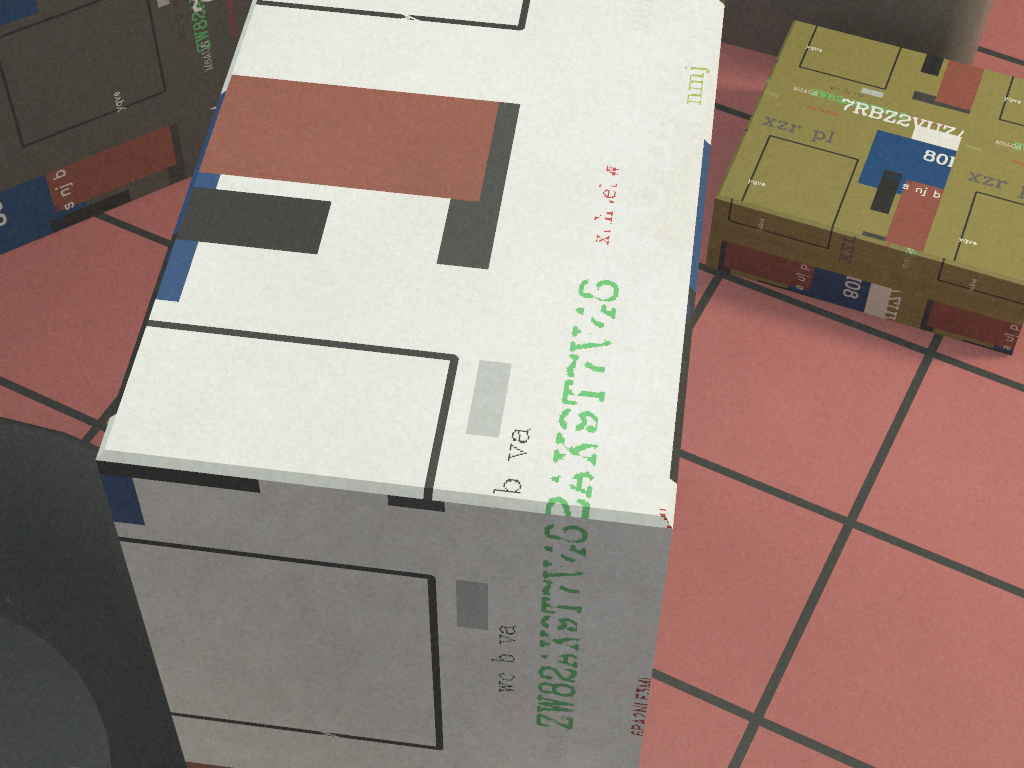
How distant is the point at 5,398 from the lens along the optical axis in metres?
0.444

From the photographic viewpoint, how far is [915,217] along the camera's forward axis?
1.465ft

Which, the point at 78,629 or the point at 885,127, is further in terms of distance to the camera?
the point at 885,127

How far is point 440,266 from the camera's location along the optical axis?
18.8cm

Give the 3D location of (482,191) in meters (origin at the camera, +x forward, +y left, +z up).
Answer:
(0.194, 0.003, 0.021)

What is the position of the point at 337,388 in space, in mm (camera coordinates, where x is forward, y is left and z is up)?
(178, 17, 0)

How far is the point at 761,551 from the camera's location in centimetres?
41.9

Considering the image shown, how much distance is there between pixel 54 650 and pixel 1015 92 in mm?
279

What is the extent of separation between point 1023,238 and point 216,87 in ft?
0.683

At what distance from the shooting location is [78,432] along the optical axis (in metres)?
0.438

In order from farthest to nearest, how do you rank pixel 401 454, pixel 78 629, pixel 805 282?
pixel 805 282 → pixel 78 629 → pixel 401 454

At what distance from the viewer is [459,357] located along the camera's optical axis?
180 mm

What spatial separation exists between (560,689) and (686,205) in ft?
0.177

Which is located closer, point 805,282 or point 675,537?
point 675,537

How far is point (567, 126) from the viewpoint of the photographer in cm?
20.1

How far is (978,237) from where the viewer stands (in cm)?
44.3

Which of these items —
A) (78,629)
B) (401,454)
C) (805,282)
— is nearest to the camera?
(401,454)

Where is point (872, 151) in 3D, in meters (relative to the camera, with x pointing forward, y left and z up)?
(0.461, -0.092, 0.059)

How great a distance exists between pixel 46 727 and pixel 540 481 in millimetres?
245

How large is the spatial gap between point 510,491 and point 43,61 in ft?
0.986

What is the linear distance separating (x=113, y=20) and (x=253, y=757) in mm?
263

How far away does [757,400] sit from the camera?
44.6cm

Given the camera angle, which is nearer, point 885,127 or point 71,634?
point 71,634
